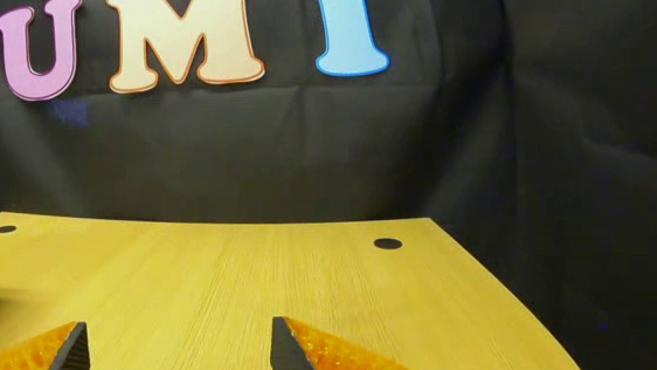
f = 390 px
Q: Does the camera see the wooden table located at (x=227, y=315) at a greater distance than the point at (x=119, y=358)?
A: Yes.
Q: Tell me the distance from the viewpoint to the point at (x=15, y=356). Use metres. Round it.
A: About 0.08 metres.
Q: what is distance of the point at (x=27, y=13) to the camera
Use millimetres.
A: About 677 millimetres.
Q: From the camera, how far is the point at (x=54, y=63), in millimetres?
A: About 720 millimetres.
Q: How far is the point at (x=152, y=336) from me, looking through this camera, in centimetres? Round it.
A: About 34 centimetres.
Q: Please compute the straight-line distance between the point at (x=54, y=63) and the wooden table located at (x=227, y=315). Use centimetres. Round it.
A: About 81 centimetres.
